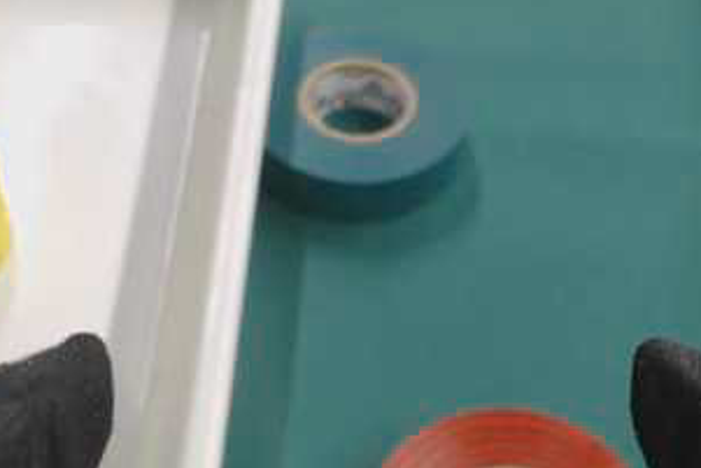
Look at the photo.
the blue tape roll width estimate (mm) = 53
